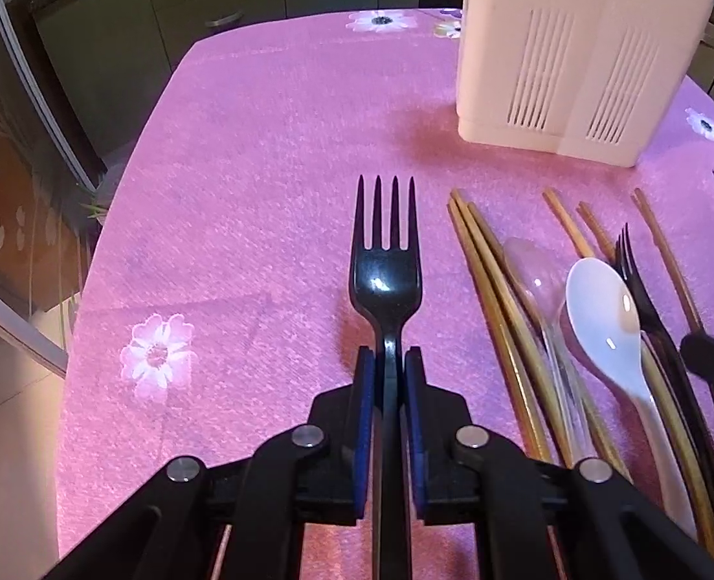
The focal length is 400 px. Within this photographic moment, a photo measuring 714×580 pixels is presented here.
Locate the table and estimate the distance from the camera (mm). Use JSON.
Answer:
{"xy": [261, 194], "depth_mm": 220}

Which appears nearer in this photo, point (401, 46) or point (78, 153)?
point (401, 46)

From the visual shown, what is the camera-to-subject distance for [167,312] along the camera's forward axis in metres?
0.183

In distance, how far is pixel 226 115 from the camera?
0.266 m

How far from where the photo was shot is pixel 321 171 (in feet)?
0.742

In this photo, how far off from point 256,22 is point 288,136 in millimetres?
1324

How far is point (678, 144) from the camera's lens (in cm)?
23.4

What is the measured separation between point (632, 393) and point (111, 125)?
1631 millimetres

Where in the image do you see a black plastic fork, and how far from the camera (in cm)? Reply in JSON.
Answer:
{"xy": [387, 278], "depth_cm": 14.2}

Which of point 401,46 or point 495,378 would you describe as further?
point 401,46

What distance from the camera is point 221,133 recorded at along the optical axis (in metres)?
0.254

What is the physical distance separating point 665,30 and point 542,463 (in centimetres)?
21.6

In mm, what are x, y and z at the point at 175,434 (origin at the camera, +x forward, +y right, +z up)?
(152, -79, -63)

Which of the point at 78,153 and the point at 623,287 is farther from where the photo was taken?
the point at 78,153

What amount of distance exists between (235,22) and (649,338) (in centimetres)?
151.0

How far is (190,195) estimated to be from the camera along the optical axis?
8.83 inches

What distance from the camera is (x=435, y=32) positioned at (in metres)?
0.329

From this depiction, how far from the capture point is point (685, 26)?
118 millimetres

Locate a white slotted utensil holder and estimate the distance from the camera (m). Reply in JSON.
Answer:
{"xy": [578, 52], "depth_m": 0.159}

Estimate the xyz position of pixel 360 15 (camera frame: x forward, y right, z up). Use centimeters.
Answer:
(35.9, -0.2, 29.6)

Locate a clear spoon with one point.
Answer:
(527, 264)
